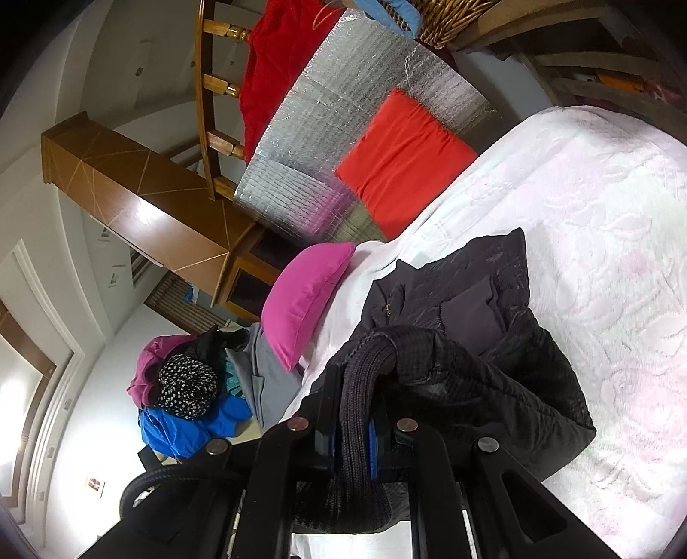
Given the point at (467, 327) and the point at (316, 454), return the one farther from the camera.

The point at (467, 327)

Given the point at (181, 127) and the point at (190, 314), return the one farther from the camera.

The point at (190, 314)

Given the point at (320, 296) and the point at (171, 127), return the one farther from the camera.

The point at (171, 127)

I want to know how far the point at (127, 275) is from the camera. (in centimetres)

~296 cm

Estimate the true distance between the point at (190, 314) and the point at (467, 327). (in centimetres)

~483 cm

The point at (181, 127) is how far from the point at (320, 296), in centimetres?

~345 cm

